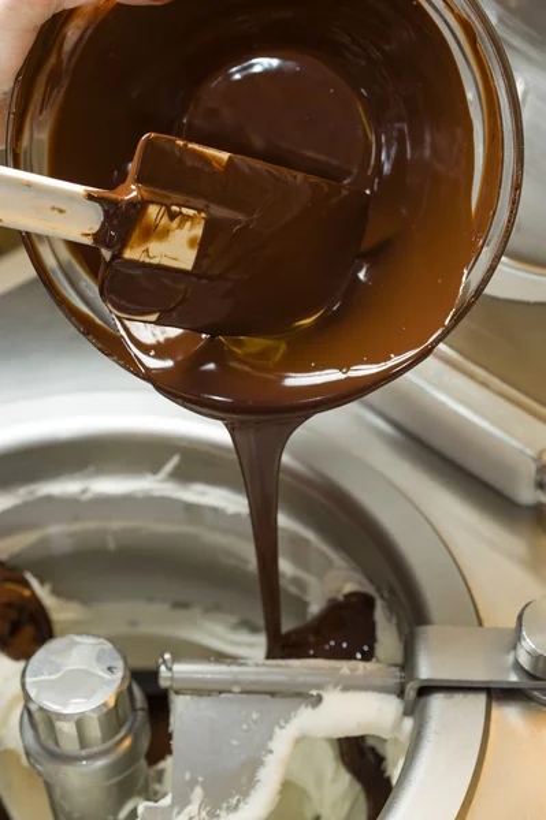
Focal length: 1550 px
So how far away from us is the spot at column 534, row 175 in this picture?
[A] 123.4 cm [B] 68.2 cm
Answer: B
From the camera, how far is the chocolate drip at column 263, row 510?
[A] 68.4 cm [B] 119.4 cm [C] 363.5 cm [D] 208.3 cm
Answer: A
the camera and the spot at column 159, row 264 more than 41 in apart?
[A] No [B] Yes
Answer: A
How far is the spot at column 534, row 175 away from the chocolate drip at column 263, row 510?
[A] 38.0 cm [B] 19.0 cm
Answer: B
